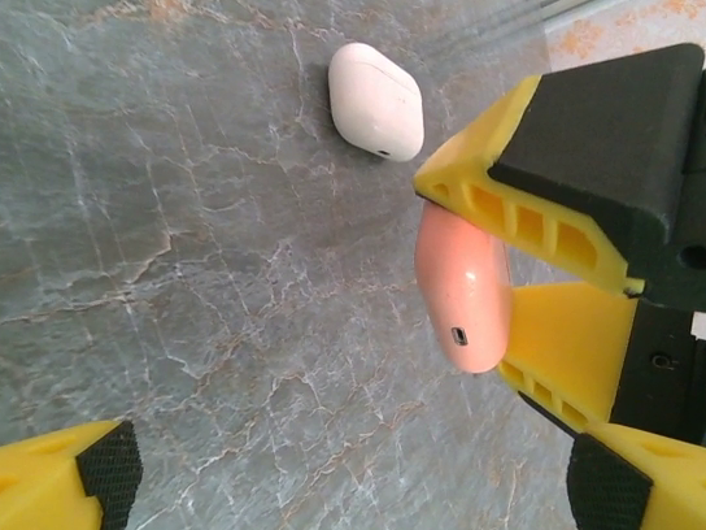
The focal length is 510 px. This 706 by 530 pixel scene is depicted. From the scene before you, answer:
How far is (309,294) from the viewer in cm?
18.9

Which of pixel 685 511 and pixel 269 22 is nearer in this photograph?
pixel 685 511

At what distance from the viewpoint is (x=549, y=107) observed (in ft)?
0.376

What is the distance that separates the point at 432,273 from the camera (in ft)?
0.437

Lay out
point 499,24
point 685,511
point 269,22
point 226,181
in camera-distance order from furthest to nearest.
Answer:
point 499,24 → point 269,22 → point 226,181 → point 685,511

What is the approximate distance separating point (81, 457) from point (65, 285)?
2.29 inches

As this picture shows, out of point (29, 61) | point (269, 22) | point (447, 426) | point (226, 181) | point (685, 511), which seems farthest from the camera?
point (447, 426)

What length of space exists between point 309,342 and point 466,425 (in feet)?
0.443

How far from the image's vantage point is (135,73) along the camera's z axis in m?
0.143

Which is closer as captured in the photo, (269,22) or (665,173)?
(665,173)

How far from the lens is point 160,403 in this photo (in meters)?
0.133

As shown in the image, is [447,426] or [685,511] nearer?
[685,511]

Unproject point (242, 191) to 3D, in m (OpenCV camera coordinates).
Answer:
(-0.037, -0.024, 0.170)

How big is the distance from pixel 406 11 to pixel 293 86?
0.141 m

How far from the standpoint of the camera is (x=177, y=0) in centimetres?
15.9

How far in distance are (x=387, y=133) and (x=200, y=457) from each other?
14.7cm

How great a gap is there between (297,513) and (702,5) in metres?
0.729

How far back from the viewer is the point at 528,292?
180 mm

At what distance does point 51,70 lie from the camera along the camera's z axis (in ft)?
0.404

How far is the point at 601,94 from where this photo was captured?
11.1cm

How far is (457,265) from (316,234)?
79 mm

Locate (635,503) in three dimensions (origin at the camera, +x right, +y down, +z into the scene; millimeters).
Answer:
(39, 33, 71)

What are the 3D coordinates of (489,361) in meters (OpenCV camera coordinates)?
(0.041, 0.029, 0.155)
